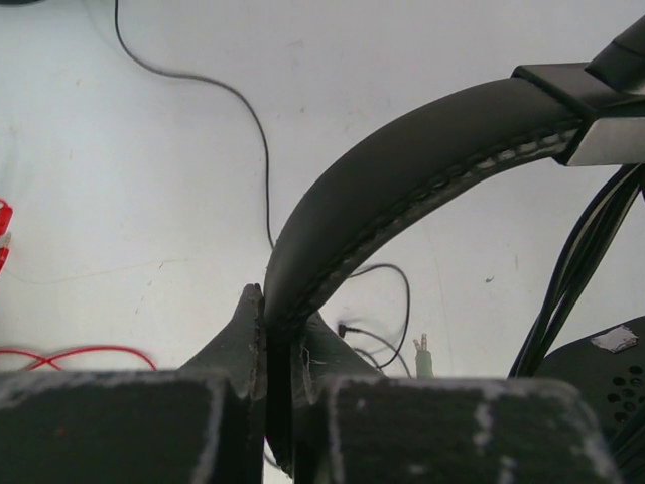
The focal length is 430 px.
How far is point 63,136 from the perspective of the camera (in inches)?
14.49

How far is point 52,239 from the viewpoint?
0.360 metres

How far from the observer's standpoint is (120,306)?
0.379 metres

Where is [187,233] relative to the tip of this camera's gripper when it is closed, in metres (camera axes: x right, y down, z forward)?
(-0.114, -0.026, 0.256)

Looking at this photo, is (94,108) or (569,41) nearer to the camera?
(94,108)

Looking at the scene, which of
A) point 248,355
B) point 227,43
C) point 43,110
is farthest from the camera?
point 227,43

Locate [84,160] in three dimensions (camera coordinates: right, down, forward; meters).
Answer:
(-0.215, -0.073, 0.373)

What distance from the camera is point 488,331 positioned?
52.7 centimetres

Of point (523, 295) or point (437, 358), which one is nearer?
point (437, 358)

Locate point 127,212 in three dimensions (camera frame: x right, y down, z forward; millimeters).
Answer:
(-180, -27, 385)

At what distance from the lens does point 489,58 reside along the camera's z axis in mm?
548

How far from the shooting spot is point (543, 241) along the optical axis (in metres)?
0.565

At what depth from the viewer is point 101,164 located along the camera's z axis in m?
0.378

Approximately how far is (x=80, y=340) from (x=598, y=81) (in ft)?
1.322

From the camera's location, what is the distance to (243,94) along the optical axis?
431 mm

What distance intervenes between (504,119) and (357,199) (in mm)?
31

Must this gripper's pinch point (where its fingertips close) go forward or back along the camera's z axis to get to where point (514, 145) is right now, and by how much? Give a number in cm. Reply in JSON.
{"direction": "back", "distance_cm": 6.7}

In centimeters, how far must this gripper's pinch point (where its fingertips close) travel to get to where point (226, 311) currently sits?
28.1

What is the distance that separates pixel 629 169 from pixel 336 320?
355mm

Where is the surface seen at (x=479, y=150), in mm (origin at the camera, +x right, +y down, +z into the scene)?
(28, -17, 82)

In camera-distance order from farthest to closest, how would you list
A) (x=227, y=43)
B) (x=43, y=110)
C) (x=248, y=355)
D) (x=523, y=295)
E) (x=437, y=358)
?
(x=523, y=295) > (x=437, y=358) > (x=227, y=43) > (x=43, y=110) > (x=248, y=355)

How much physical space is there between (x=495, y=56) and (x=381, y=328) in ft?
1.192

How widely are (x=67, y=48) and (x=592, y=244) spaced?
0.429 meters

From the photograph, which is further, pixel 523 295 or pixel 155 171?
pixel 523 295

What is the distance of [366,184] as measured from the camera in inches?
3.54

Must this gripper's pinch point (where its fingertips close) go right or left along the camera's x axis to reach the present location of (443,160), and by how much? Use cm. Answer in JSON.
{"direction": "right", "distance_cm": 3.7}

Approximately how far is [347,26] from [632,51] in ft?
1.459
